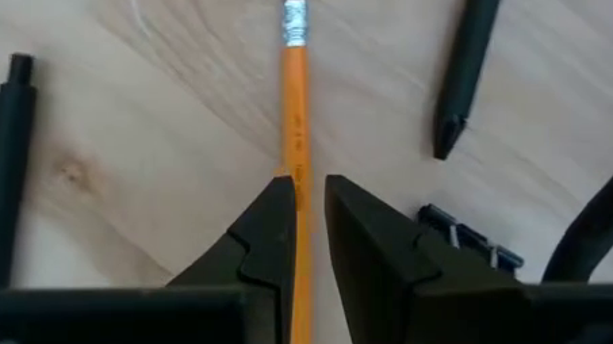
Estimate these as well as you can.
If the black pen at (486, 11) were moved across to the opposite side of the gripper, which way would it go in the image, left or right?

left

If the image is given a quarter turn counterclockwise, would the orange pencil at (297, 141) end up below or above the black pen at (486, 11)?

below

